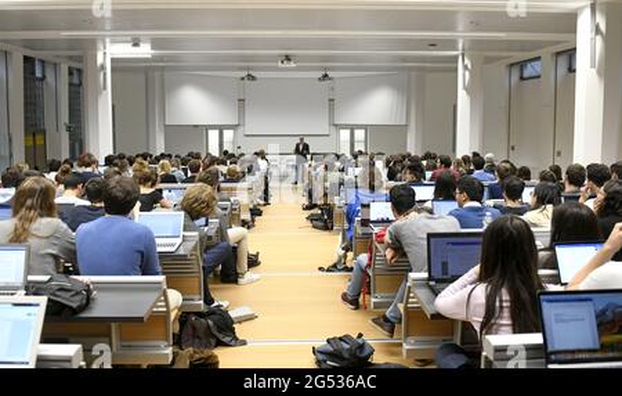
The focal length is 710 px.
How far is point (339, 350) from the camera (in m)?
4.262
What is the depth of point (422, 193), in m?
7.729
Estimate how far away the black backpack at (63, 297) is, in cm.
313.5
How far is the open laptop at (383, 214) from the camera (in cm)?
637.9
